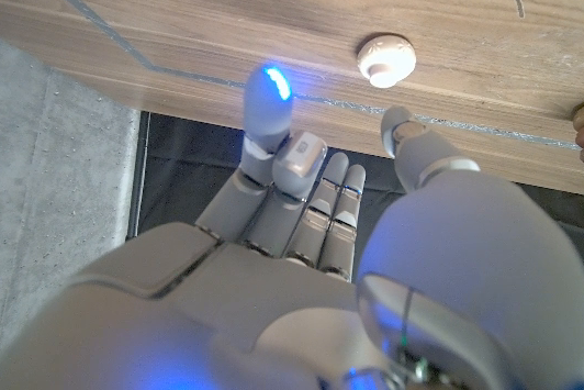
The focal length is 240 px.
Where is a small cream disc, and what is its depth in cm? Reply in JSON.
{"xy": [386, 59], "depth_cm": 20.5}
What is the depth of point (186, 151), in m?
0.632
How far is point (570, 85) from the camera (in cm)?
22.1
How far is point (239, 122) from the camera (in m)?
0.528
